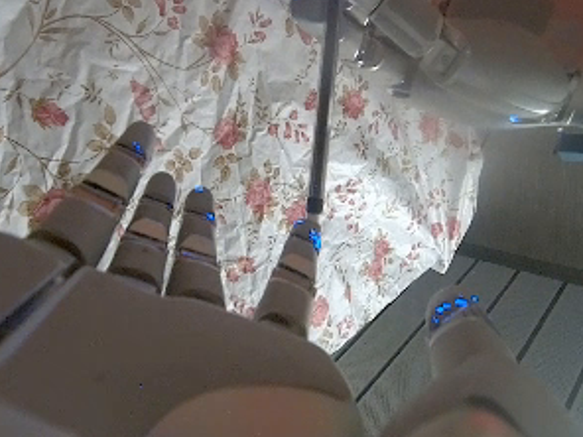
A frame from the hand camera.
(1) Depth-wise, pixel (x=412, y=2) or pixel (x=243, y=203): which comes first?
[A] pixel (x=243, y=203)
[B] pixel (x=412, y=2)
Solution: B
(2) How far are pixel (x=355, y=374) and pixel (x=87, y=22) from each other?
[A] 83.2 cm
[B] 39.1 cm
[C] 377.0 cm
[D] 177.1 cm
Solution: D
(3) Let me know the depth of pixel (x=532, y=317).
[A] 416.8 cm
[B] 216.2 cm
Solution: B
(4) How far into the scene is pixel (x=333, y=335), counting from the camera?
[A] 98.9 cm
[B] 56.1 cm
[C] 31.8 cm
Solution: A
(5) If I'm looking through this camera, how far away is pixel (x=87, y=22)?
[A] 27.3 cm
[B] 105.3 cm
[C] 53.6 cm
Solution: C
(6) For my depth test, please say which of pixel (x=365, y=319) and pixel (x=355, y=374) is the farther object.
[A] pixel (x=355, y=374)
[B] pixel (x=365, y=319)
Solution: A
